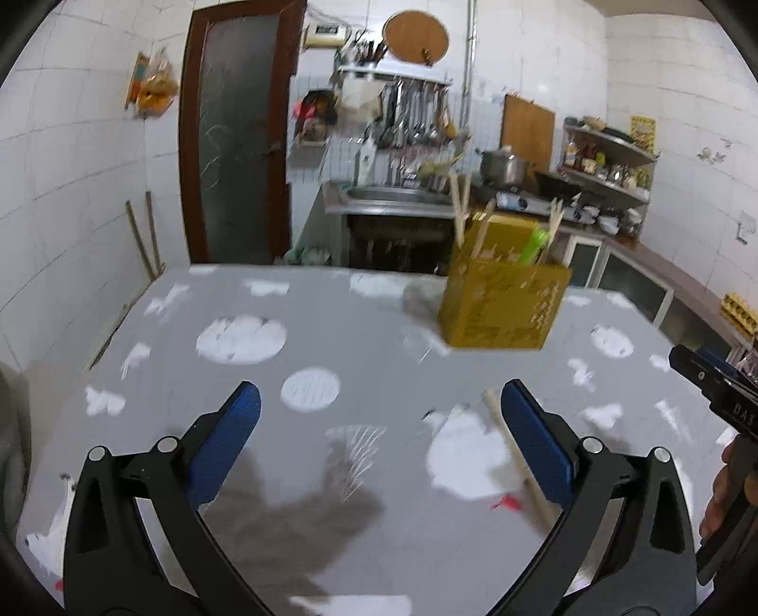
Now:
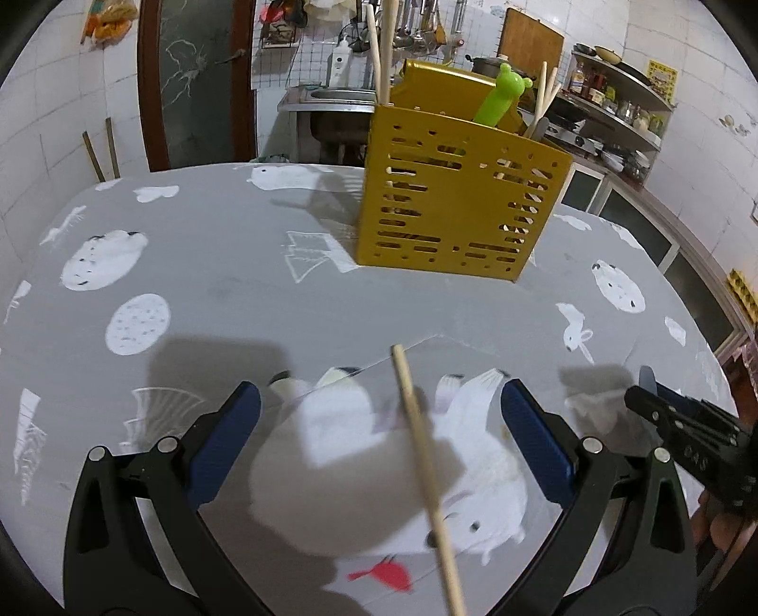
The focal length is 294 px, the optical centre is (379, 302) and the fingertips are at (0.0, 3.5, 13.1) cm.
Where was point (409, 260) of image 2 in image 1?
[481, 342]
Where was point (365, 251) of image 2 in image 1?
[457, 339]
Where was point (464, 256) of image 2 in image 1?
[511, 337]
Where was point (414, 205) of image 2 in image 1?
[486, 311]
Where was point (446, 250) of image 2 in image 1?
[502, 334]
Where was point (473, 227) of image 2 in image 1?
[516, 320]
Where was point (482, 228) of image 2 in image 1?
[522, 320]
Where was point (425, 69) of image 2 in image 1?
[487, 222]
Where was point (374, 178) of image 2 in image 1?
[466, 300]
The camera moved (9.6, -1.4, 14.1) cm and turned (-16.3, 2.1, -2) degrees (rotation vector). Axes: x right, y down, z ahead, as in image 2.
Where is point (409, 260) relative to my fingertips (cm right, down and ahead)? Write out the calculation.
Match in image 1: (481, 342)
Lens distortion: too large to triangulate
Depth ≈ 23.5 cm
Right of the camera = (x - centre x) * depth / focal length = (409 - 379) * 23.5 / 294 = 2.4 cm
Down from the camera = (y - centre y) * depth / focal length = (260 - 302) * 23.5 / 294 = -3.4 cm
From the fingertips = (right, down, depth) - fingertips = (2.4, -3.4, 23.5) - (0.0, 3.5, 13.1) = (2.4, -6.9, 10.4) cm
Between the fingers? no
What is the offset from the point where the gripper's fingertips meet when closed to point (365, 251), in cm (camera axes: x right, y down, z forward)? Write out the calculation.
Match in image 1: (457, 339)
Lens distortion: small
Without the rotation = (457, 339) rotated by (16.3, -2.1, 2) degrees = (446, 257)
Parallax in x = 446 - 365 = 81 px
Pixels from centre = 446 - 379 = 67 px
Depth = (focal length * move right - pixels from centre * move ahead) / parallax = (294 * 9.6 - 67 * 14.1) / 81 = (2822.4 - 944.7) / 81 = 1877.7 / 81 = 23.2 cm
Right of the camera = (x - centre x) * depth / focal length = (365 - 379) * 23.2 / 294 = -1.1 cm
Down from the camera = (y - centre y) * depth / focal length = (251 - 302) * 23.2 / 294 = -4.0 cm
From the fingertips = (right, down, depth) - fingertips = (-1.1, -4.0, 23.2) - (0.0, 3.5, 13.1) = (-1.1, -7.5, 10.1) cm
Between the fingers? no
